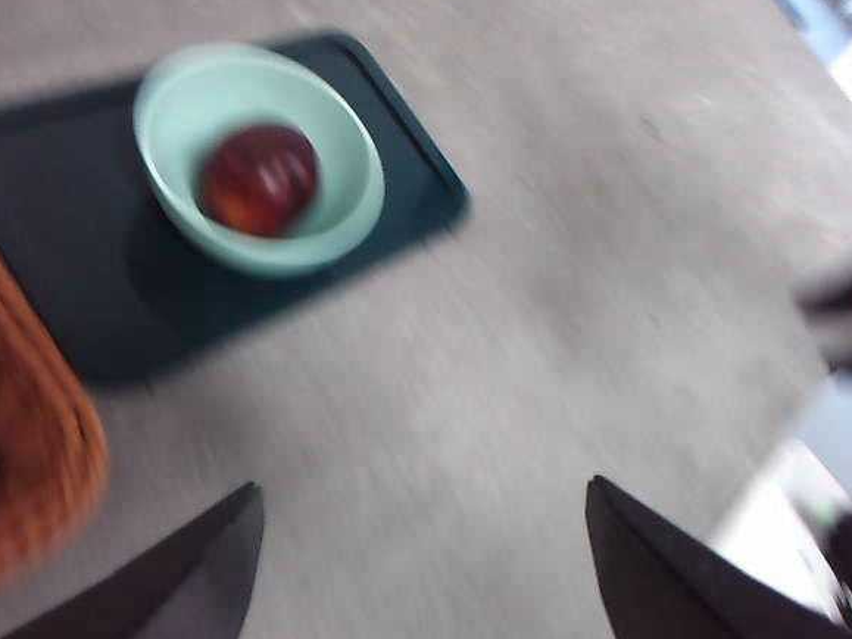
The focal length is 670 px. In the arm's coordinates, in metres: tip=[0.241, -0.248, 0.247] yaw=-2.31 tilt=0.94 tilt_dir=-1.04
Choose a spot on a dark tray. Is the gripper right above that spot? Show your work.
Dark tray: pixel (130, 299)
Where the gripper would land: (244, 635)
Offset right in the picture: about -0.079 m
Offset up in the picture: about 0.150 m
Picture right, in the arm's axes = (cos(yaw), sin(yaw)) = (cos(-2.31), sin(-2.31)) = (-0.674, -0.739)
Picture up, in the arm's axes = (-sin(yaw), cos(yaw)) = (0.739, -0.674)
Move = offset right * picture right + offset up * picture up = -0.079 * (-0.674, -0.739) + 0.150 * (0.739, -0.674) = (0.164, -0.043) m
New position = tip + move = (0.241, -0.248) + (0.164, -0.043) = (0.405, -0.291) m
Length of the move = sqrt(0.164^2 + (-0.043)^2) = 0.170 m
Lined up (within 0.02 m)? 0.170 >= 0.02, so no
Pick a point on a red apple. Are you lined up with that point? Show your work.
Red apple: pixel (261, 174)
Where the gripper would land: (244, 635)
Offset right in the picture: about -0.030 m (measured parallel to the ground, though from here the point appears right of the landing spot)
Offset up in the picture: about 0.205 m
Picture right, in the arm's axes = (cos(yaw), sin(yaw)) = (cos(-2.31), sin(-2.31)) = (-0.674, -0.739)
Picture up, in the arm's axes = (-sin(yaw), cos(yaw)) = (0.739, -0.674)
Move = offset right * picture right + offset up * picture up = -0.030 * (-0.674, -0.739) + 0.205 * (0.739, -0.674) = (0.172, -0.116) m
New position = tip + move = (0.241, -0.248) + (0.172, -0.116) = (0.413, -0.364) m
Length of the move = sqrt(0.172^2 + (-0.116)^2) = 0.207 m
Lined up (within 0.02 m)? 0.207 >= 0.02, so no
